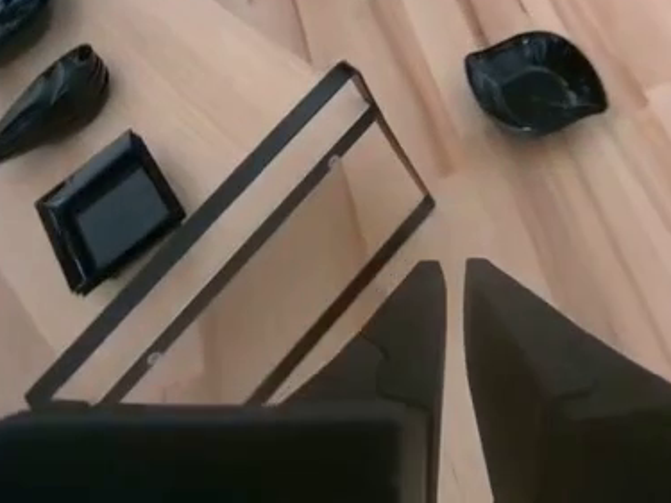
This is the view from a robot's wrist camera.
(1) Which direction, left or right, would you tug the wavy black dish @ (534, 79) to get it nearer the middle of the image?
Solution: left
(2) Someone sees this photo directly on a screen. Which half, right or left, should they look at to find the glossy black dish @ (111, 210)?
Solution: left
